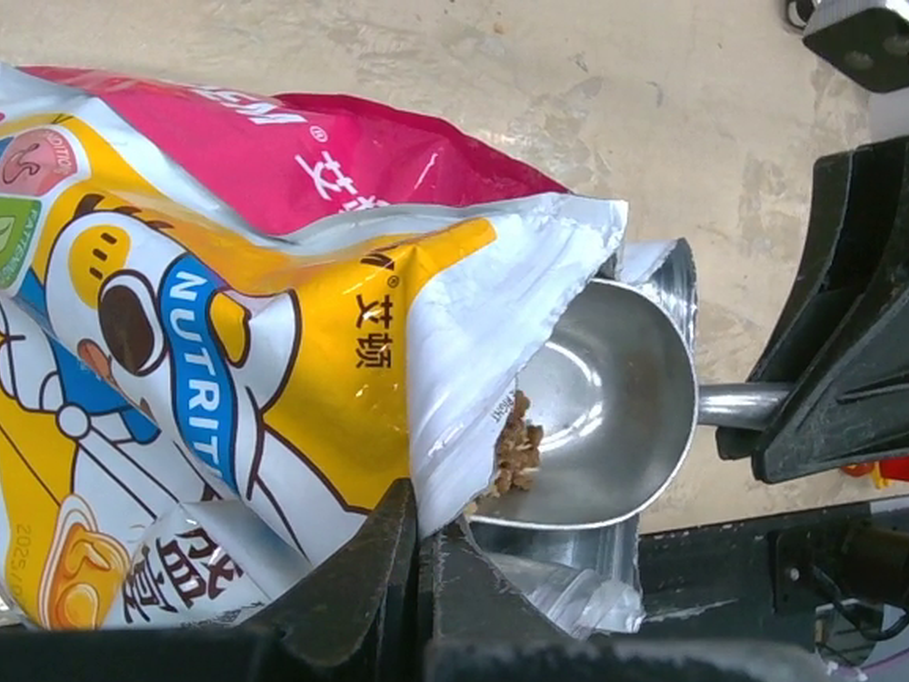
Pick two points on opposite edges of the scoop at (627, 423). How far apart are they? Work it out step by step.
Actual size ≈ 7.3 cm
Edges: (560, 528), (682, 339)
Apparent size = √((682 − 560)² + (528 − 339)²) = 225 px
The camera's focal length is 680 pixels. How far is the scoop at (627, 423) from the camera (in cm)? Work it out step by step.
Distance from the camera = focal length × actual size / apparent size = 680 × 7.3 / 225 = 22.1 cm
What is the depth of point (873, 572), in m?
0.56
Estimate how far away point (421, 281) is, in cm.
14.0
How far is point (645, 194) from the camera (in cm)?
50.8
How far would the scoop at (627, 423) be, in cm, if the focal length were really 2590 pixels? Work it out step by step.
Distance from the camera = focal length × actual size / apparent size = 2590 × 7.3 / 225 = 84.0 cm
